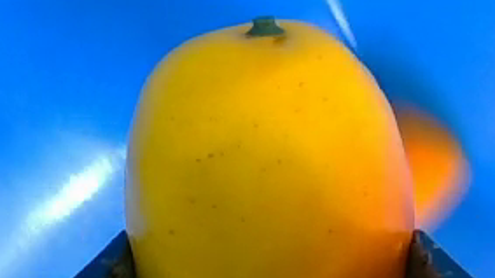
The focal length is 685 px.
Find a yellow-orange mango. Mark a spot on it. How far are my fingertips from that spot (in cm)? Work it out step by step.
Where the fingertips would meet: pixel (274, 234), depth ≈ 14.9 cm
Yellow-orange mango: pixel (266, 231), depth ≈ 11.2 cm
Ahead = object depth − fingertip depth = 11.2 − 14.9 = -3.7 cm
Right of the fingertips ≈ -0.1 cm
Down from the fingertips ≈ -0.5 cm
Distance = √(ahead² + right² + down²) = √((-3.7)² + (-0.1)² + (-0.5)²) = 3.7 cm
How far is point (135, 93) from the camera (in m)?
0.244
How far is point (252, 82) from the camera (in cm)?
11.5
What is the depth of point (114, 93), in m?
0.241
